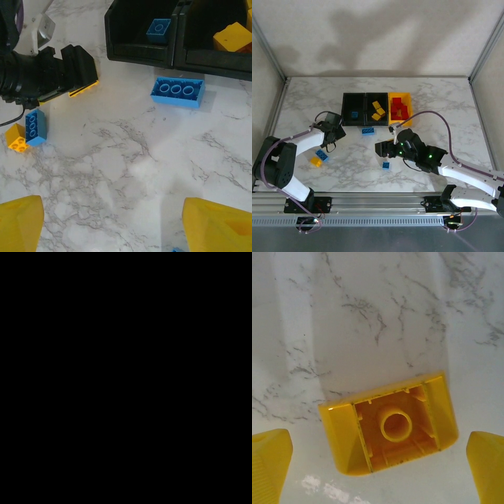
required lateral move for the long blue lego at <177, 91> = right
TCP to the long blue lego at <177, 91> along tool axis (m) = 0.207
